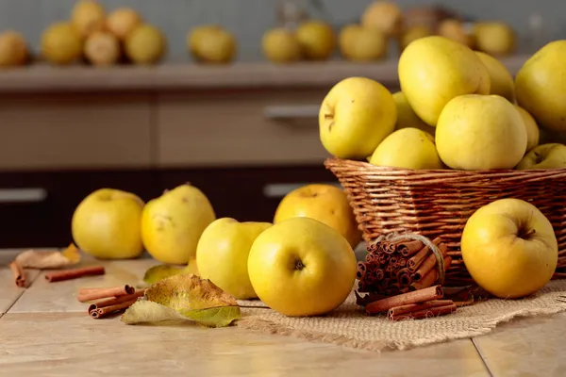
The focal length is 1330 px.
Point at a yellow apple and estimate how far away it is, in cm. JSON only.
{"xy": [302, 268], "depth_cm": 99.0}
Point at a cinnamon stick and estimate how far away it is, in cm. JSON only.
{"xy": [405, 300], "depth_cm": 100.3}
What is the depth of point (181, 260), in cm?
122.7
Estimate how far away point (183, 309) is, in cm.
99.2
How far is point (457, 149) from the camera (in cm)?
107.7
